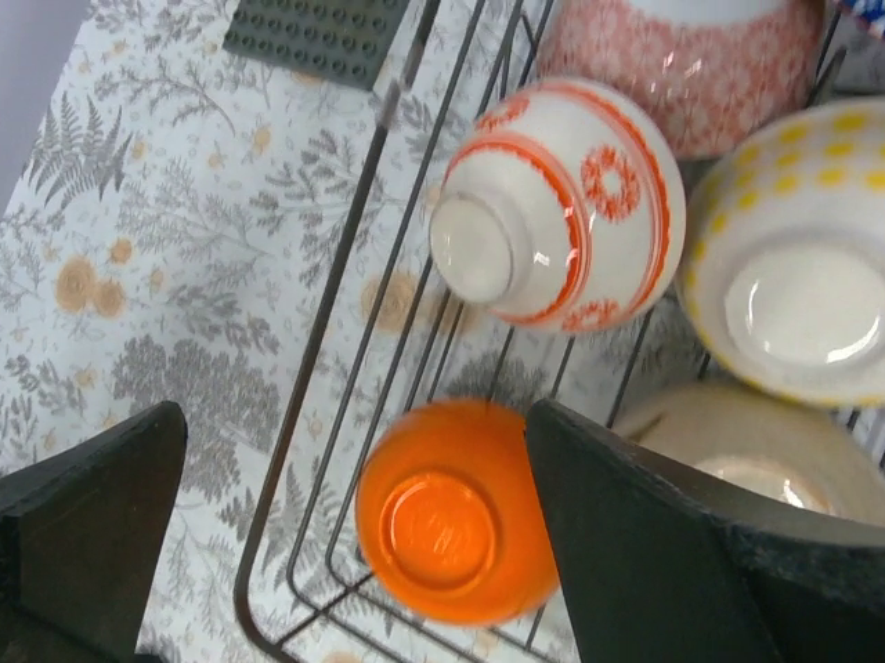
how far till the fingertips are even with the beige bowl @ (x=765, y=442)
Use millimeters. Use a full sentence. The along-axis distance from the fingertips to the beige bowl @ (x=765, y=442) works out to 29mm.
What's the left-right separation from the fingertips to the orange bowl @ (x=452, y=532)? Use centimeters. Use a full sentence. With respect to the gripper tips, the lateral displacement of the orange bowl @ (x=452, y=532) is 4.3cm right.
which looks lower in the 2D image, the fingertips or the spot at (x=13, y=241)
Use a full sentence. In the 2D image, the fingertips appear lower than the spot at (x=13, y=241).
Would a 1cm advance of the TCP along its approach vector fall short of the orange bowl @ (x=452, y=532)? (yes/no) Yes.
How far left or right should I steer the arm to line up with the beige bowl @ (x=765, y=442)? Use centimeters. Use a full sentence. To be in line with the beige bowl @ (x=765, y=442), the fingertips should slide 15.1cm right.
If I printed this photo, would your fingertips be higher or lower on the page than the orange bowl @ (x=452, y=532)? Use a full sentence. In the photo, the fingertips appear higher than the orange bowl @ (x=452, y=532).
